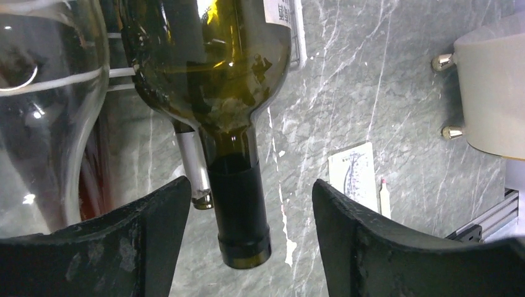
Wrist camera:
Do we move right or left to line up with the bottle @ (208, 46)? Format: JSON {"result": "left"}
Depth reading at the bottle @ (208, 46)? Give it in m. Format: JSON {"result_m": 0.099}
